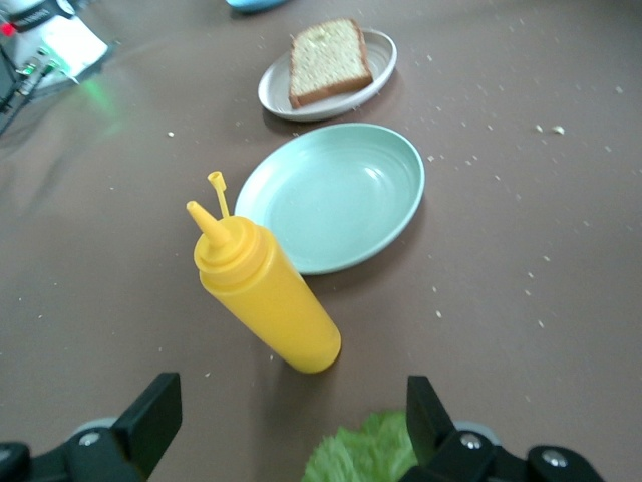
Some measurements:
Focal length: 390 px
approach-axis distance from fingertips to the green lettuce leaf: 0.076 m.
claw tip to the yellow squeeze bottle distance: 0.063 m.
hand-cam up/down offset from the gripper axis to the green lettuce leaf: 0.087 m down.
